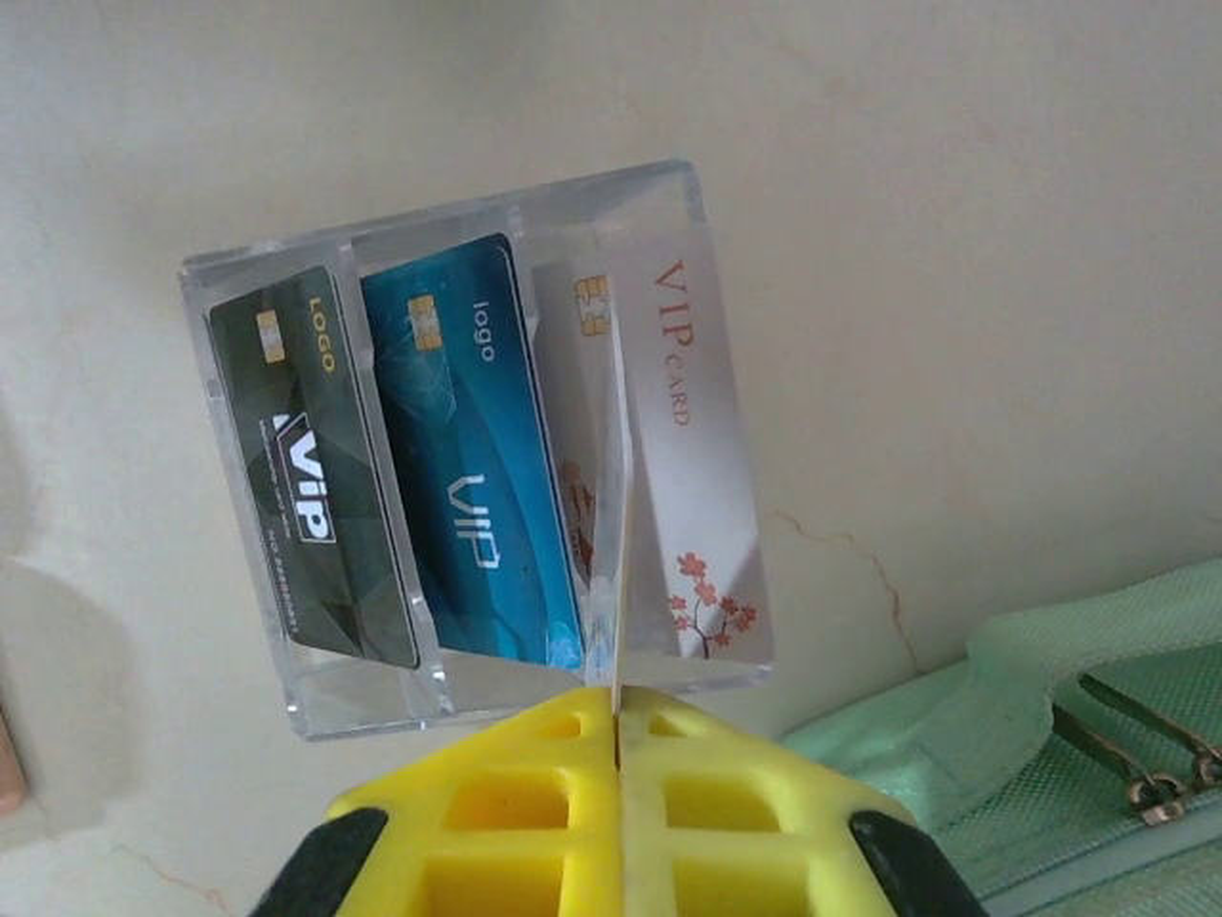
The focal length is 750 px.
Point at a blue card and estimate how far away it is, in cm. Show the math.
Position in the image: (451, 354)
Edge pixels: (432, 256), (509, 658)
Size in the image = sqrt((509 - 432)^2 + (658 - 256)^2) = 409 px
Real size ≈ 8.6 cm
Distance from the camera = focal length * real size / size in the image = 750 * 8.6 / 409 = 15.8 cm
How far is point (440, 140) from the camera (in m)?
0.19
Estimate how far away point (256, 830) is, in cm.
20.5
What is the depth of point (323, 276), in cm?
14.8
